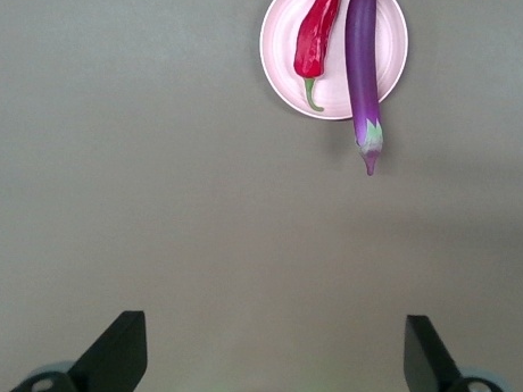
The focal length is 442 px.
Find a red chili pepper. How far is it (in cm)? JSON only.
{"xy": [316, 35], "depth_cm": 57.8}
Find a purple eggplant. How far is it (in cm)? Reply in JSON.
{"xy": [363, 57], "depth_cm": 56.8}
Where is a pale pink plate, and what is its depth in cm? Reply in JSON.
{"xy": [278, 37], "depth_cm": 60.3}
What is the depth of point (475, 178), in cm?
64.8
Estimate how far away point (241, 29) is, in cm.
61.3
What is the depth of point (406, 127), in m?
0.635
